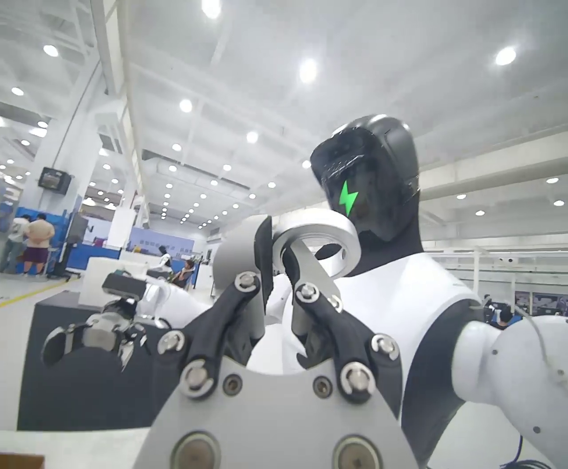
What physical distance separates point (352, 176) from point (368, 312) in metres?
0.221

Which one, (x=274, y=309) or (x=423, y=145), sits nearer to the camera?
(x=274, y=309)

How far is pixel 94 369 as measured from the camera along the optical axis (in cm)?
93.8

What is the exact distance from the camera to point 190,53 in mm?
4119

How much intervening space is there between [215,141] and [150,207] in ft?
11.911

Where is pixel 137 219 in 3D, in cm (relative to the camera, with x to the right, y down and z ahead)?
(-492.8, -64.5, 735.3)

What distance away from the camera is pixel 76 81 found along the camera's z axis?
4113 mm

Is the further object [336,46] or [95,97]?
[95,97]

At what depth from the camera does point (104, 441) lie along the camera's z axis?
19.15 inches

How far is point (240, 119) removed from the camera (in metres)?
5.378

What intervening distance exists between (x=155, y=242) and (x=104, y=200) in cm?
243.4

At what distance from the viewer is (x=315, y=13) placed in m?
3.314

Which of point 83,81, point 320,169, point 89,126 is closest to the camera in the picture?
point 320,169

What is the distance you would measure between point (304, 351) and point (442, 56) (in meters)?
5.568

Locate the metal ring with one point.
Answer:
(325, 221)

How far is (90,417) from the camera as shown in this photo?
86.1 centimetres

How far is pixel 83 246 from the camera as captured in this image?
5.823 metres

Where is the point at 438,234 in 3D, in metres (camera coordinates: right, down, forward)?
(5.775, -0.097, 7.381)
